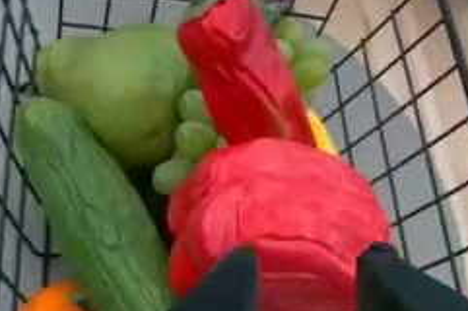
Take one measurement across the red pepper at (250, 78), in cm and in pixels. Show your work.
True size ≈ 3.9 cm
Edge pixels: (205, 98), (287, 62)
Apparent size = √((287 − 205)² + (98 − 62)²) = 90 px
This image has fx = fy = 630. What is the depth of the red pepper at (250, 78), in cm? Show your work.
Distance = focal length × true size ÷ apparent size = 630 × 3.9 ÷ 90 = 27.3 cm
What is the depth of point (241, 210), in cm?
22.9
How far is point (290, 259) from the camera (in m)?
0.23
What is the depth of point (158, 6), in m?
0.41
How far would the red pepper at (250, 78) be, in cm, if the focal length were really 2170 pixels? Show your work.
Distance = focal length × true size ÷ apparent size = 2170 × 3.9 ÷ 90 = 94.0 cm
